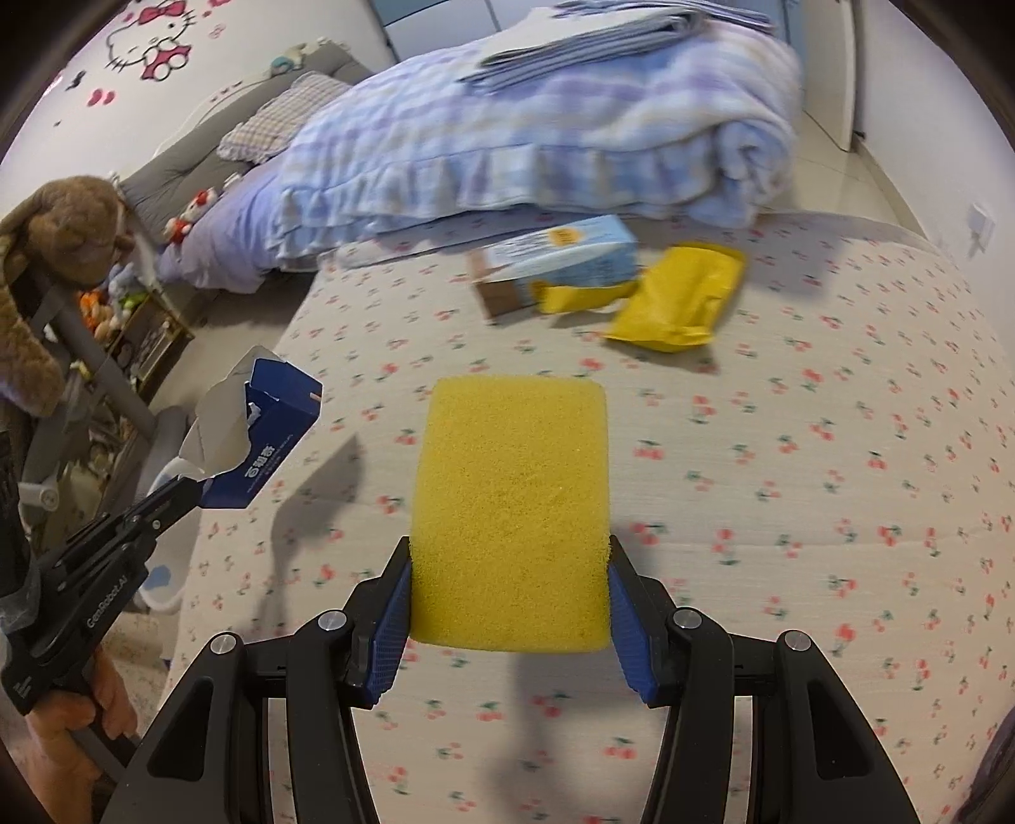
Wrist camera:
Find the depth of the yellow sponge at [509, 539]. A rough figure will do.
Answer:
0.11 meters or so.
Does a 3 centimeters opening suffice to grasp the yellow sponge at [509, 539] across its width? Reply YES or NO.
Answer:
NO
